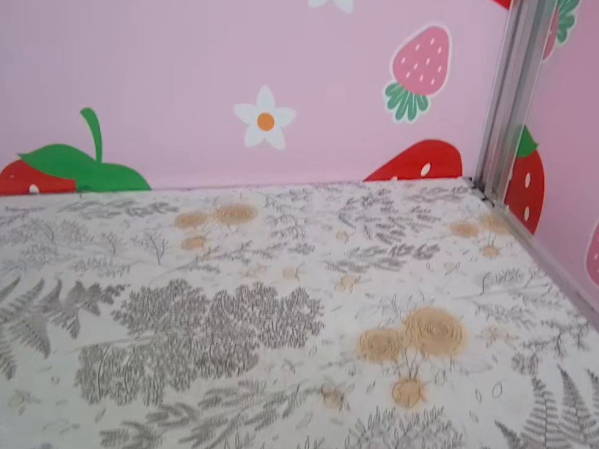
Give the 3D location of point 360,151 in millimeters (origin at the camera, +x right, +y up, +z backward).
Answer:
(77, 79, -493)

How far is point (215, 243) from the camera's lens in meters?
0.371

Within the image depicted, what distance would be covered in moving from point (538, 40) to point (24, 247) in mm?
514

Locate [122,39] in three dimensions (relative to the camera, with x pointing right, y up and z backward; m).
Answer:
(-0.160, 0.159, -0.432)

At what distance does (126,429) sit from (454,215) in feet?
1.067

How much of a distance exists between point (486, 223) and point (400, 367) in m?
0.204

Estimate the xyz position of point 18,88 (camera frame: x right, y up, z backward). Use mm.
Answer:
(-260, 117, -447)

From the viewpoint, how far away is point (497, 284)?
311 mm

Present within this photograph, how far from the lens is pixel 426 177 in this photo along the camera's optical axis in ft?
1.691

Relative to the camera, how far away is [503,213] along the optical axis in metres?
0.482

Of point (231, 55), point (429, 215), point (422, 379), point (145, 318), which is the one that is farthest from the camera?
point (231, 55)

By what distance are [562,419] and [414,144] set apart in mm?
345

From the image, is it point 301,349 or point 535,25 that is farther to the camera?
point 535,25

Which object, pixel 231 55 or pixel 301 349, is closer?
pixel 301 349

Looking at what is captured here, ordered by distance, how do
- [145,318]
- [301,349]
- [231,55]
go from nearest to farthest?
[301,349] < [145,318] < [231,55]

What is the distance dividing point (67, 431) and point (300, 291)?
0.525 feet

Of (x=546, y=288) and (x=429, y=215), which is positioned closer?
(x=546, y=288)

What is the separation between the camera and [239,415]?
228mm

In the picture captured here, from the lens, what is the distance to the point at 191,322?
0.957 ft

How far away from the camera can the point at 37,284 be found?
0.332 meters

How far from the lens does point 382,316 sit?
0.287 metres

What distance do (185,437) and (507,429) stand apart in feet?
0.578

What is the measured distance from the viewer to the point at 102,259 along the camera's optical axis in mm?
355
